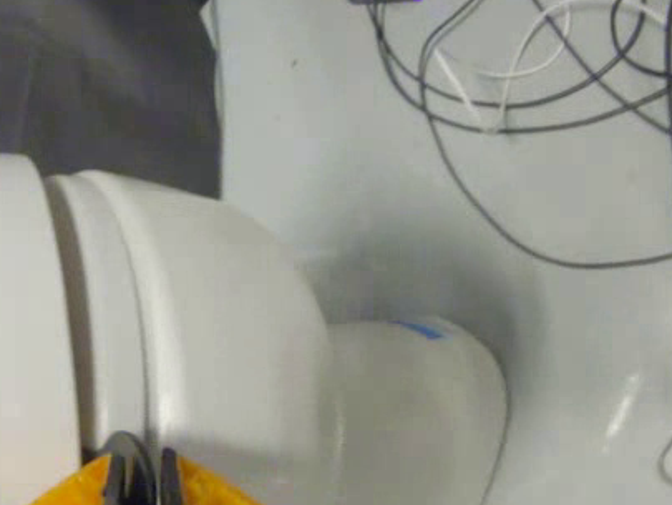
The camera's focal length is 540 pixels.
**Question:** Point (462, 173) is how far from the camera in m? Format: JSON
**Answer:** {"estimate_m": 0.479}

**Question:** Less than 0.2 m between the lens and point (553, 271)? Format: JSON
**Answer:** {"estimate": false}

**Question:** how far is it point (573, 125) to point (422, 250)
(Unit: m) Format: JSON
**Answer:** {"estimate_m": 0.195}

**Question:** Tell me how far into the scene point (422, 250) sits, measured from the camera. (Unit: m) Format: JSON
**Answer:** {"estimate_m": 0.508}

